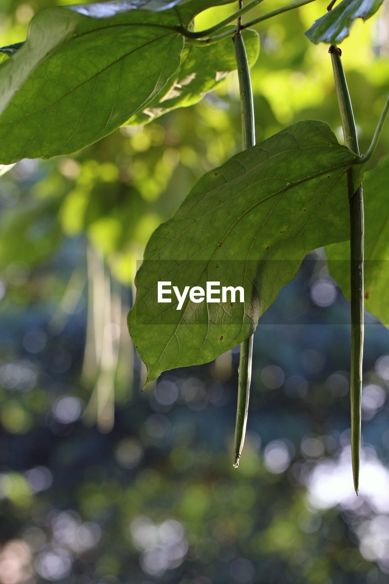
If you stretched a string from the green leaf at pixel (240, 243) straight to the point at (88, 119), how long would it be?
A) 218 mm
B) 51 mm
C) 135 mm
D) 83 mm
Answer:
C
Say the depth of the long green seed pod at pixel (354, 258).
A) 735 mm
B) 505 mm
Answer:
B
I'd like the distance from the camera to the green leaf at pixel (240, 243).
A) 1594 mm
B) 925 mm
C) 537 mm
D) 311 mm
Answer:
C
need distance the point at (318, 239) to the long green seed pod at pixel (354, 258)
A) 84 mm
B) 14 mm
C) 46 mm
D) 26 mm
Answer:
C
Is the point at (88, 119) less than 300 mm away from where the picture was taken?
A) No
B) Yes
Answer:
A
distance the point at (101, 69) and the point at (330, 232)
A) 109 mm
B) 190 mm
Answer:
B
